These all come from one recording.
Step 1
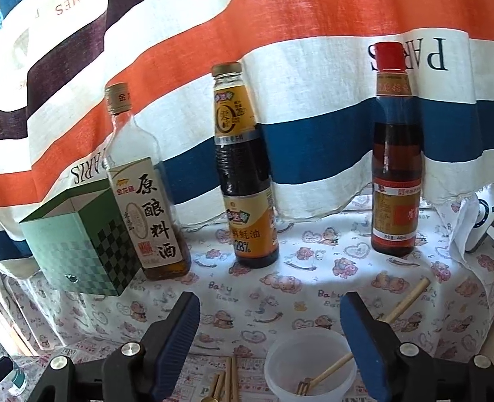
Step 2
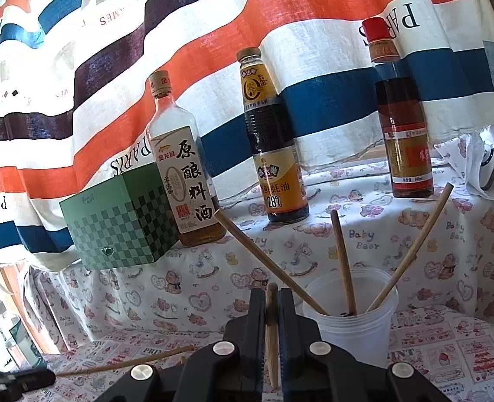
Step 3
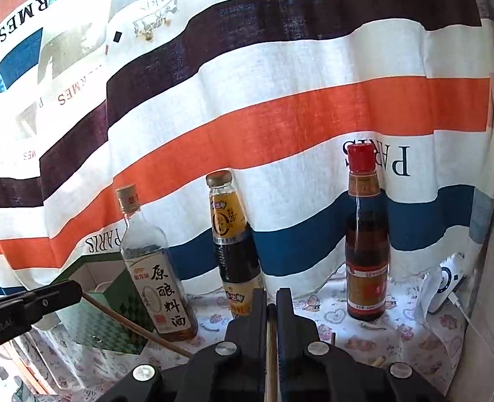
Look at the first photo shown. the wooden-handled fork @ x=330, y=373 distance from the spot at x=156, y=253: 253 mm
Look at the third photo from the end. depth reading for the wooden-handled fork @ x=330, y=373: 225 mm
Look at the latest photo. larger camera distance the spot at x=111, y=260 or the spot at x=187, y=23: the spot at x=111, y=260
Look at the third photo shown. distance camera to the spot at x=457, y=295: 278 mm
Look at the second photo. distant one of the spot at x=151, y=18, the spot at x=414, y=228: the spot at x=151, y=18
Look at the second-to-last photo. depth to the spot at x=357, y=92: 302 mm
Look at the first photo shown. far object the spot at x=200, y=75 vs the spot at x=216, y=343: the spot at x=216, y=343
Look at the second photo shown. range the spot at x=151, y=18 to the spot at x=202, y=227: 352 mm
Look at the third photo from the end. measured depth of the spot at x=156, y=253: 326 mm
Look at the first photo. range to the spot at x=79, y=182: 416 mm
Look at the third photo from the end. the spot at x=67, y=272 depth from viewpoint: 325 mm
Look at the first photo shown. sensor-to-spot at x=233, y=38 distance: 252 mm
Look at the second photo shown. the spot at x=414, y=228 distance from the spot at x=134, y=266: 412 mm
